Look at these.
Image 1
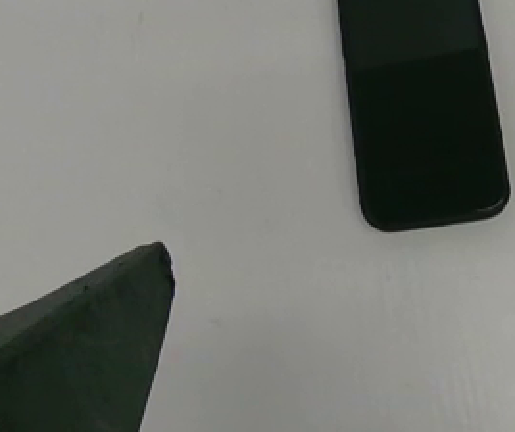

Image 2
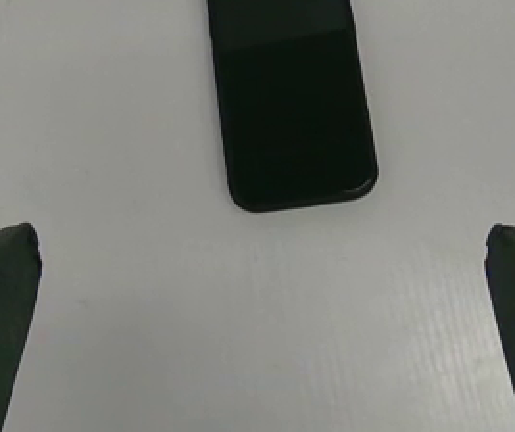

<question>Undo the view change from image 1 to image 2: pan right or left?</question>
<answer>Left</answer>
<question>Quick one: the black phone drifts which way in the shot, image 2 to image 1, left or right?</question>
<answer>Right</answer>
